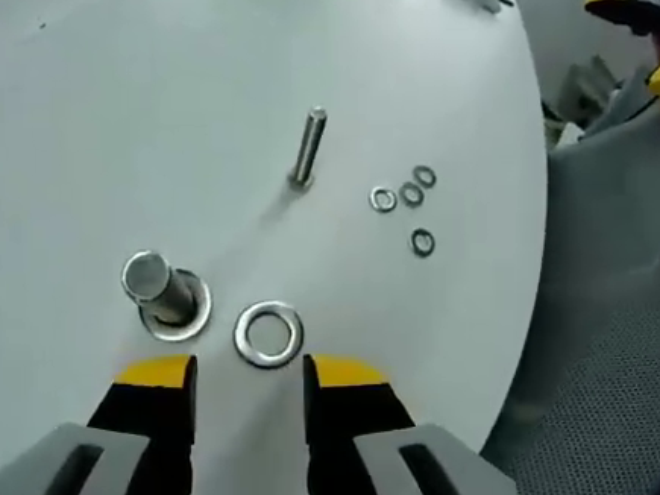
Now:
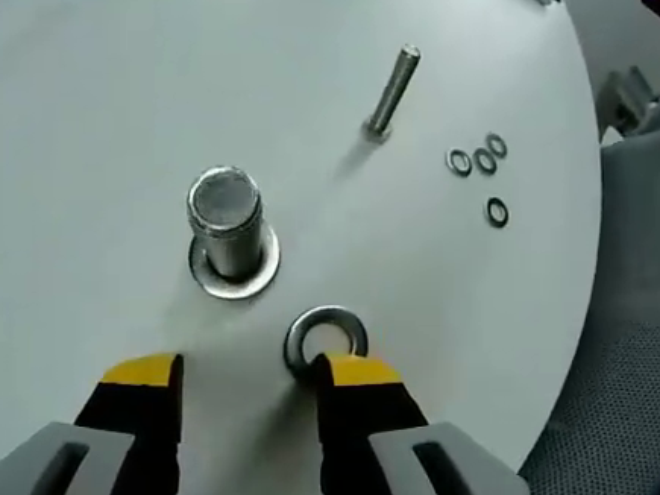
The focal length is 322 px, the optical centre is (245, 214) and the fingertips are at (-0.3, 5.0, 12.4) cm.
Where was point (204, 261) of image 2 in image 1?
[150, 314]
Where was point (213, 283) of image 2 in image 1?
[160, 329]
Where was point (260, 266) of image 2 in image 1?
[196, 311]
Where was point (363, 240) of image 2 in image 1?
[287, 282]
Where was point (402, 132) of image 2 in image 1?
[324, 179]
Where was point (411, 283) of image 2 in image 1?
[336, 316]
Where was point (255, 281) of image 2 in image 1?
[194, 325]
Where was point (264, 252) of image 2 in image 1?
[198, 301]
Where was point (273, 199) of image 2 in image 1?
[201, 253]
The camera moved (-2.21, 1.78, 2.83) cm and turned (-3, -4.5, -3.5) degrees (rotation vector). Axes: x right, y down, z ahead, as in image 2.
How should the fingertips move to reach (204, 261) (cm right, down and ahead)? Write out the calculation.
Match in image 1: (150, 314)
Lens distortion: too large to triangulate
Estimated depth ≈ 13.4 cm
Right of the camera = (x − centre x) × depth ÷ focal length = (204 − 245) × 13.4 ÷ 322 = -1.7 cm
Down from the camera = (y − centre y) × depth ÷ focal length = (261 − 214) × 13.4 ÷ 322 = 2.0 cm
Offset = (right, down, depth) − fingertips = (-1.7, 2.0, 13.4) − (-0.3, 5.0, 12.4) = (-1.4, -3.0, 1.0) cm
Between the fingers? no
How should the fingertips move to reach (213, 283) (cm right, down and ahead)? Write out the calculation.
Match in image 1: (160, 329)
Lens distortion: too large to triangulate
Estimated depth ≈ 13.2 cm
Right of the camera = (x − centre x) × depth ÷ focal length = (213 − 245) × 13.2 ÷ 322 = -1.3 cm
Down from the camera = (y − centre y) × depth ÷ focal length = (283 − 214) × 13.2 ÷ 322 = 2.8 cm
Offset = (right, down, depth) − fingertips = (-1.3, 2.8, 13.2) − (-0.3, 5.0, 12.4) = (-1.0, -2.2, 0.8) cm
Between the fingers? no
